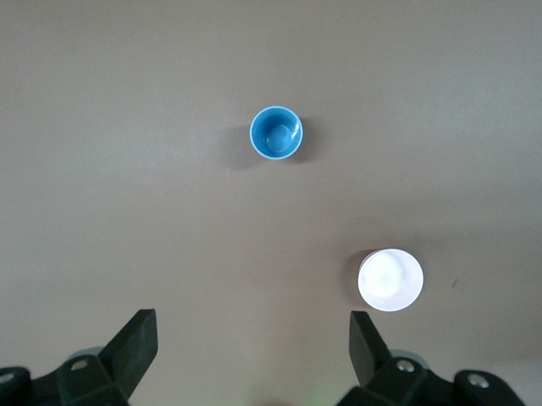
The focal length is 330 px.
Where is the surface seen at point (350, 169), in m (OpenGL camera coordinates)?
(0.145, 0.070, -0.623)

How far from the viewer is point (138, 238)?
0.65 meters

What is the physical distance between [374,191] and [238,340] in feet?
1.34

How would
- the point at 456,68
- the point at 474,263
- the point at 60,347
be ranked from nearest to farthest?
the point at 456,68, the point at 474,263, the point at 60,347

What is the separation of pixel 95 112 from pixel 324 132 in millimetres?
440

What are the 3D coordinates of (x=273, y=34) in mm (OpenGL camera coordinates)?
(1, 315, -596)

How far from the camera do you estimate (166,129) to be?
24.59 inches

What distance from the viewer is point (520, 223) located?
2.049ft

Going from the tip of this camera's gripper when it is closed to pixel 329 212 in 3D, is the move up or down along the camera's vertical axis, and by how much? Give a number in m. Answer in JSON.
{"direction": "up", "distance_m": 0.051}

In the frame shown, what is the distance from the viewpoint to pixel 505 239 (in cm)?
63.0

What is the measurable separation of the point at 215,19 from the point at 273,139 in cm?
24.3

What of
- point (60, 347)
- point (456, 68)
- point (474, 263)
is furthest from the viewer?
point (60, 347)

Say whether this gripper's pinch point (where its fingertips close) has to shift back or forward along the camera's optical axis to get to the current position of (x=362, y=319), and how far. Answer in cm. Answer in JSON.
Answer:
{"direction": "back", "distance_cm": 2.6}

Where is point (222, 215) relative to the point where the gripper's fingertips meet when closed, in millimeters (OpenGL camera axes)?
(-90, 45, -478)

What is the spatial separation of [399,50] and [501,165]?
28.9cm

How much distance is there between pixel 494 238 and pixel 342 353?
0.38 meters

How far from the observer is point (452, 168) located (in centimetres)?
61.6

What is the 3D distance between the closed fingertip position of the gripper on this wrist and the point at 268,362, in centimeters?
57.8

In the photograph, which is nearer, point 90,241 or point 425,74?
point 425,74

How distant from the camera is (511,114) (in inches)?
23.61

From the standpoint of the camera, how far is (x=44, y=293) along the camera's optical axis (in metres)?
0.68

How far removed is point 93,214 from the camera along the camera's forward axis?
65.1 centimetres

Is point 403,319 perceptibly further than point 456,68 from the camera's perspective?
Yes

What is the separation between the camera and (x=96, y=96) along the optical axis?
2.037 feet

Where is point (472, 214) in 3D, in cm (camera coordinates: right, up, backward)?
(38.1, -1.5, -62.5)

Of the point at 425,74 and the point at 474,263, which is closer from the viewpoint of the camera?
the point at 425,74

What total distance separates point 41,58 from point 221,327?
0.63 metres
